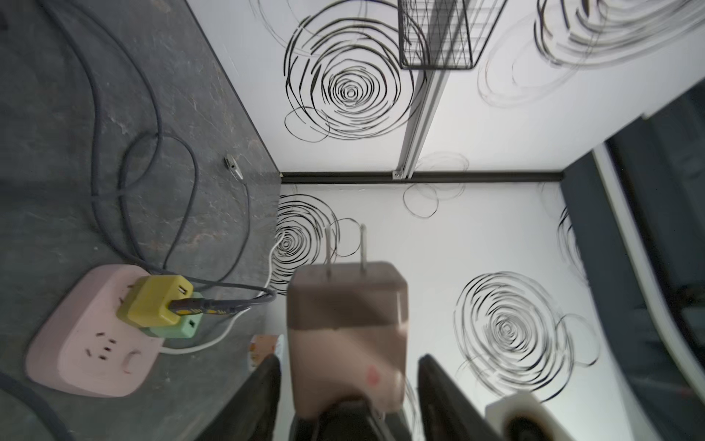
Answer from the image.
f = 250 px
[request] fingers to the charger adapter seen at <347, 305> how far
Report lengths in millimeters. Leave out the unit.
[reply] 32
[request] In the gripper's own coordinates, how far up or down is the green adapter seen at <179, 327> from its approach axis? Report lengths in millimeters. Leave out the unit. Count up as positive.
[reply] -106
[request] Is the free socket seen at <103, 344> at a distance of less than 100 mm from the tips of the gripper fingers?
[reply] Nope.
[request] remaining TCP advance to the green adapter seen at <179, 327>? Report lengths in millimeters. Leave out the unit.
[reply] 110
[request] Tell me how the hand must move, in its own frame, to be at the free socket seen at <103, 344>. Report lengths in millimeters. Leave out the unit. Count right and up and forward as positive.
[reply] (-210, -93, 81)
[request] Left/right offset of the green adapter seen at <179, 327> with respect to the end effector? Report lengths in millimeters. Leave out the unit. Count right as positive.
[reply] -167
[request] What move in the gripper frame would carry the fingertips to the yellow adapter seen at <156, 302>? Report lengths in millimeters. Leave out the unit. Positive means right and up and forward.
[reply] (-173, -71, 105)
